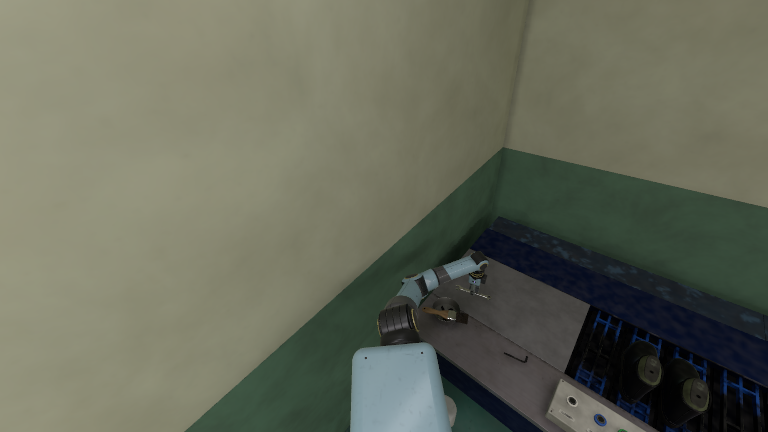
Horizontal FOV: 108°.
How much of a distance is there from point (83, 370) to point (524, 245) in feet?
6.234

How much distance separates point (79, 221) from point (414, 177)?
40.52 inches

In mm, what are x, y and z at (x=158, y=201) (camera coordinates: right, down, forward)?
(-453, -29, 569)

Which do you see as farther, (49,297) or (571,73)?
(571,73)

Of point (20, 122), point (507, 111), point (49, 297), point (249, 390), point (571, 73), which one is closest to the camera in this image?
point (20, 122)

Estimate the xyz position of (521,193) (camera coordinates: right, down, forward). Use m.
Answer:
(1.003, -0.164, 2.065)

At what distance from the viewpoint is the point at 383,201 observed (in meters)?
1.147

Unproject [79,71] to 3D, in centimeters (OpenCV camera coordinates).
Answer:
(-46.4, -22.0, 43.1)

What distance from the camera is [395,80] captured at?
0.947 meters

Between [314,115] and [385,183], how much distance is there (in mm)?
424

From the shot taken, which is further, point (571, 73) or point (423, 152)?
point (571, 73)

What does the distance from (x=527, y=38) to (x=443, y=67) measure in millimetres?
802

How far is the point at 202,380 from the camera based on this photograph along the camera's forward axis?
80.5cm

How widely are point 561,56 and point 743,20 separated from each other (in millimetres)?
609

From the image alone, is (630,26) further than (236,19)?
Yes

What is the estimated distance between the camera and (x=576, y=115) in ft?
5.219

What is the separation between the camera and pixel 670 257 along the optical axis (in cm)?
164.5

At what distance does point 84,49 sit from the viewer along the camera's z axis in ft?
1.402

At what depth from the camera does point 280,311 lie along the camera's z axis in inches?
36.88

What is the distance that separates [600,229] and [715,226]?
1.587 feet

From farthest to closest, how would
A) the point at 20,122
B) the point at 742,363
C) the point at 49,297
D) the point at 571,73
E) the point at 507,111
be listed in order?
the point at 507,111, the point at 571,73, the point at 742,363, the point at 49,297, the point at 20,122

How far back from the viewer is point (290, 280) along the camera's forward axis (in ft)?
3.017

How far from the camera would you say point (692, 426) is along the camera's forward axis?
1.059 meters
